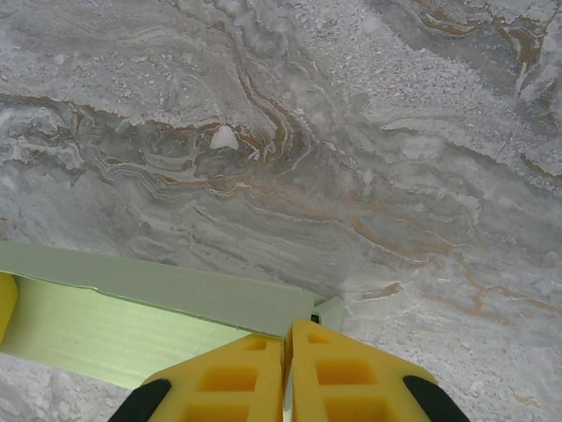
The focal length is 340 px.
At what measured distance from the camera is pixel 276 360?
0.235 ft

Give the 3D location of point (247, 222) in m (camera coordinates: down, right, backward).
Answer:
(0.008, -0.024, -0.234)

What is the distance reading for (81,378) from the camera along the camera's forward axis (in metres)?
0.250

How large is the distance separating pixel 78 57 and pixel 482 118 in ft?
1.043

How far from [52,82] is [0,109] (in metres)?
0.059

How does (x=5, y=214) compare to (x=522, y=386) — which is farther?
(x=5, y=214)

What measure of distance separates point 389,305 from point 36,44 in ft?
1.203

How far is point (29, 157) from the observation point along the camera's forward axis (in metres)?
0.291

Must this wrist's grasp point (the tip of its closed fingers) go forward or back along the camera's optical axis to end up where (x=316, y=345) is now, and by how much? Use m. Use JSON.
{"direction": "back", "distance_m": 0.017}

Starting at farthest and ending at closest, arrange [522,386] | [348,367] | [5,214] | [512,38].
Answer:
[5,214]
[512,38]
[522,386]
[348,367]

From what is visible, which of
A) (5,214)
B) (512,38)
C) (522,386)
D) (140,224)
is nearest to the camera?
(522,386)

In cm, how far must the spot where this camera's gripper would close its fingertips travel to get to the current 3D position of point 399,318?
13.2

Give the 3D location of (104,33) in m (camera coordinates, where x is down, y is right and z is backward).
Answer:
(-0.151, -0.151, -0.288)

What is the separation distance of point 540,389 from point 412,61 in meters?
0.203

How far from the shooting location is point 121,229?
0.258 m

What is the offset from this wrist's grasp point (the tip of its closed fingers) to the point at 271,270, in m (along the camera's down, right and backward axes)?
(0.003, -0.008, -0.132)

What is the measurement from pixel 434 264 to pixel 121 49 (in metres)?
0.289

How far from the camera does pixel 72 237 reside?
26.8 centimetres

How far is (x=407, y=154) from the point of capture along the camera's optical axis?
214 mm

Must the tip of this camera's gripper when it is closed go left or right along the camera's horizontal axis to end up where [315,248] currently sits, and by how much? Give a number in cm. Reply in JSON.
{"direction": "right", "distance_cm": 2.0}

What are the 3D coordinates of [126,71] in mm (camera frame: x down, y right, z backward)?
(-114, -127, -277)

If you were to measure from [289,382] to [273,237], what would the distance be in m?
0.144

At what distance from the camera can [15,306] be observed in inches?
5.60

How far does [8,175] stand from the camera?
0.964ft

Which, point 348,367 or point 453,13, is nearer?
point 348,367

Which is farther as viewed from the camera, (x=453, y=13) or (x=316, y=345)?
(x=453, y=13)

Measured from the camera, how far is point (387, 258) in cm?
20.9
